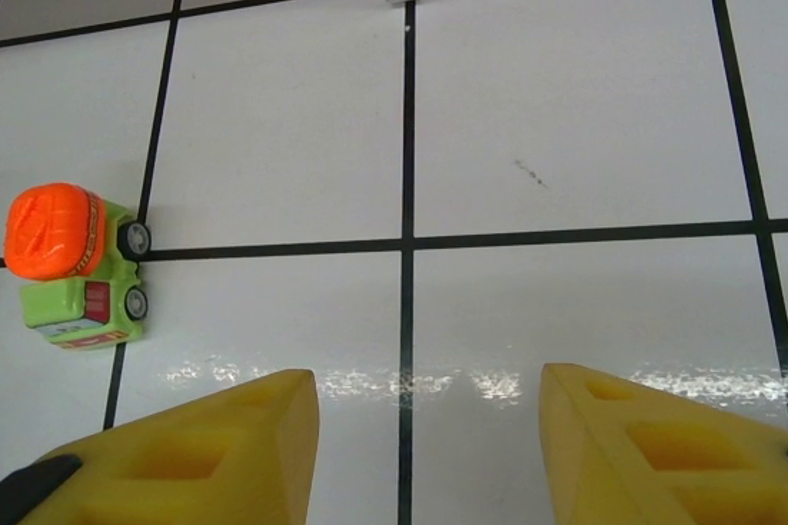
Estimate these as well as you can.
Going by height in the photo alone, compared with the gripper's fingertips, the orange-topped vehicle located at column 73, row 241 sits higher.
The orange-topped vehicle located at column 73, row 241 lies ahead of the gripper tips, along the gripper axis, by 0.075 m.
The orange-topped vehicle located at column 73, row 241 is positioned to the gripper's left.
